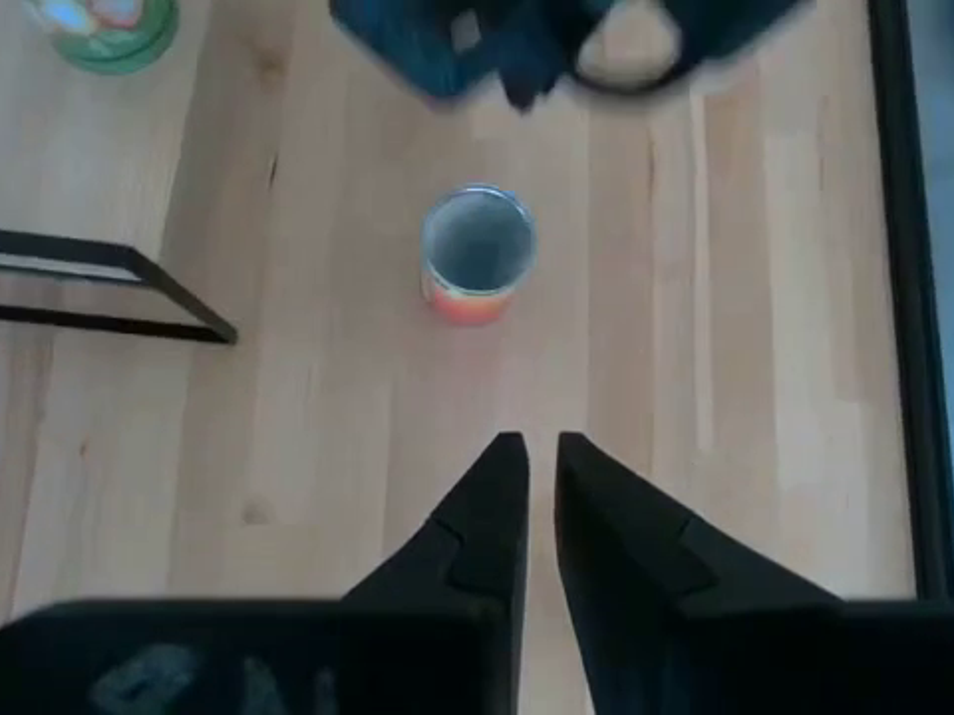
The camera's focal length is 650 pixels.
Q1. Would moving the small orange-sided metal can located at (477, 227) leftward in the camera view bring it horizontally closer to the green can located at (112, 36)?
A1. yes

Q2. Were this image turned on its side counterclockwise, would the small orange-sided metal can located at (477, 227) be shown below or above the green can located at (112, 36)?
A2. above

